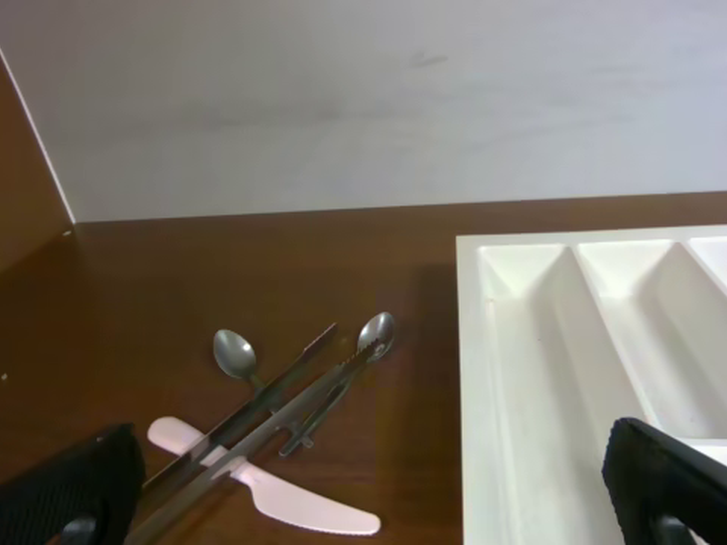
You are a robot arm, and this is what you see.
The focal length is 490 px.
Is it the spot at pixel x=258, y=406 or the spot at pixel x=688, y=165 that's farther from the camera? Reply in plain English.
The spot at pixel x=688, y=165 is farther.

Tell me how far into the scene the spot at pixel x=524, y=196 sits, measured from the camera. (in centimeters) Reply in plain English.
Its depth is about 58.1 cm.

Give me the range from the camera to the spot at pixel x=432, y=156. (in centimeters) Reply in plain English.
About 57.5 cm from the camera.

